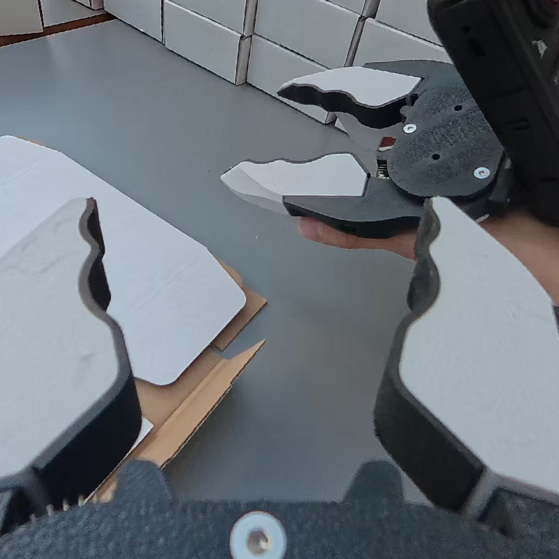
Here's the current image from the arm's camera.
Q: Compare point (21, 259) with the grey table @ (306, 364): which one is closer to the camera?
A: That's point (21, 259).
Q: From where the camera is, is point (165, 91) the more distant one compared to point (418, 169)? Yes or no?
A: yes
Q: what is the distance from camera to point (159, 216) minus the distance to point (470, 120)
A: Close to 0.127 meters.
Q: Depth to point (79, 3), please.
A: The depth is 0.525 meters.
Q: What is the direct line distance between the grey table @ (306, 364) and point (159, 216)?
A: They're about 0.150 meters apart.
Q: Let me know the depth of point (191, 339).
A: Somewhere near 0.260 meters.
